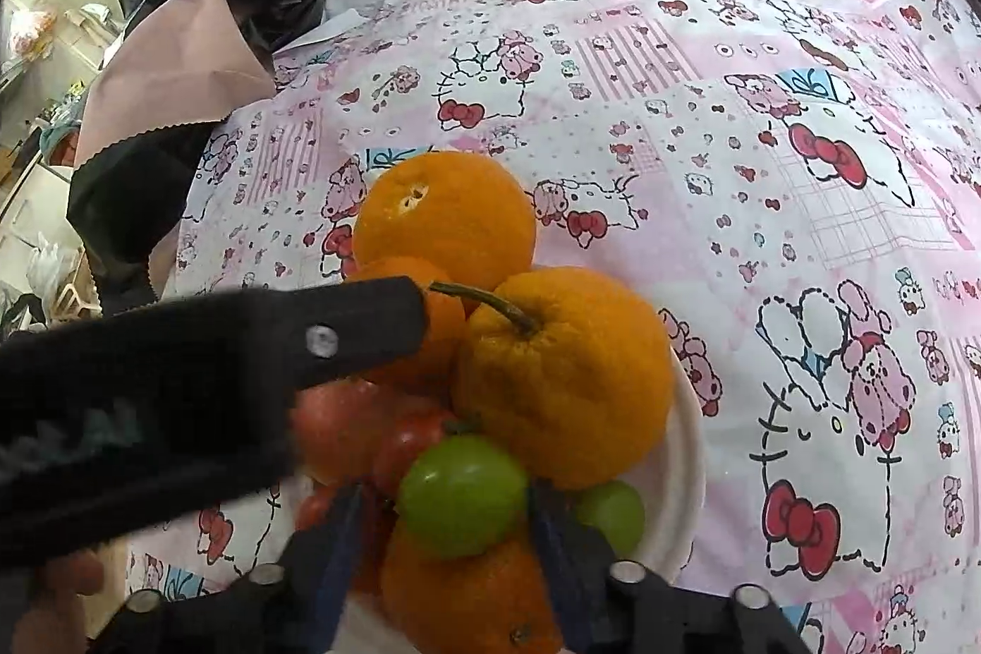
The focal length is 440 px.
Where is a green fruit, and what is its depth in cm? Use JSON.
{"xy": [461, 499], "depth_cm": 11.1}
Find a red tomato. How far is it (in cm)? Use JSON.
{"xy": [418, 432], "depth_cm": 13.6}
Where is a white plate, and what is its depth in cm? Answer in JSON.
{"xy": [668, 480], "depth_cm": 15.3}
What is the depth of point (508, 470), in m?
0.118
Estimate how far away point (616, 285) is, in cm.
13.5
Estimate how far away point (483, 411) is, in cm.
13.1
